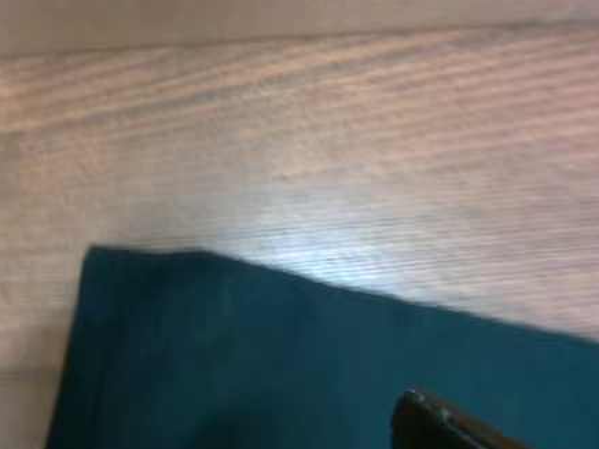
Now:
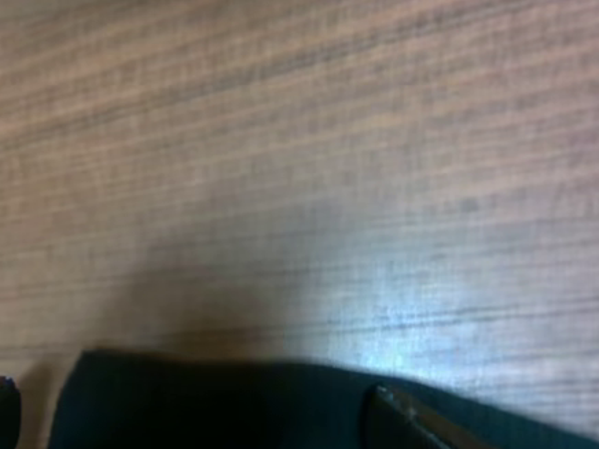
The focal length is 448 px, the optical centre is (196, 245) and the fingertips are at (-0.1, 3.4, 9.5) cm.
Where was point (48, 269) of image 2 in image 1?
[67, 207]
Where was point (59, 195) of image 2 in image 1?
[71, 165]
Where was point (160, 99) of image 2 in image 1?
[128, 112]
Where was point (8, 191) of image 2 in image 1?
[39, 162]
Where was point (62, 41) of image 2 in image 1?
[66, 72]
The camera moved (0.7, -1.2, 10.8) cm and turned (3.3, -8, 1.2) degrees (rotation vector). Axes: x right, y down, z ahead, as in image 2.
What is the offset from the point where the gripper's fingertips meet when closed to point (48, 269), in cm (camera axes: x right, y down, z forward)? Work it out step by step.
In image 1: (67, 207)
Lens distortion: small
With the camera's turn undone = (67, 207) rotated by (-3.3, 8, -1.2) degrees = (132, 236)
Shift in x = 132 - 48 = 84 px
Pixels from centre = 132 - 196 = -64 px
Depth = (focal length · move right - pixels from centre · move ahead) / shift = (448 · 0.7 - (-64) · 10.8) / 84 = (313.6 - (-691.2)) / 84 = 1004.8 / 84 = 12.0 cm
Right of the camera = (x - centre x) · depth / focal length = (48 - 196) · 12.0 / 448 = -4.0 cm
Down from the camera = (y - centre y) · depth / focal length = (269 - 245) · 12.0 / 448 = 0.6 cm
From the fingertips = (right, down, depth) - fingertips = (-4.0, 0.6, 12.0) - (-0.1, 3.4, 9.5) = (-3.9, -2.8, 2.5) cm
Between the fingers? no
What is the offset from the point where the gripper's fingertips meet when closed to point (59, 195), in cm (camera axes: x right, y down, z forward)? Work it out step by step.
In image 1: (71, 165)
Lens distortion: small
With the camera's turn undone = (71, 165) rotated by (-3.3, 8, -1.2) degrees = (136, 195)
Shift in x = 136 - 59 = 77 px
Pixels from centre = 136 - 196 = -60 px
Depth = (focal length · move right - pixels from centre · move ahead) / shift = (448 · 0.7 - (-60) · 10.8) / 77 = (313.6 - (-648)) / 77 = 961.6 / 77 = 12.5 cm
Right of the camera = (x - centre x) · depth / focal length = (59 - 196) · 12.5 / 448 = -3.8 cm
Down from the camera = (y - centre y) · depth / focal length = (195 - 245) · 12.5 / 448 = -1.4 cm
From the fingertips = (right, down, depth) - fingertips = (-3.8, -1.4, 12.5) - (-0.1, 3.4, 9.5) = (-3.7, -4.8, 3.0) cm
Between the fingers? no
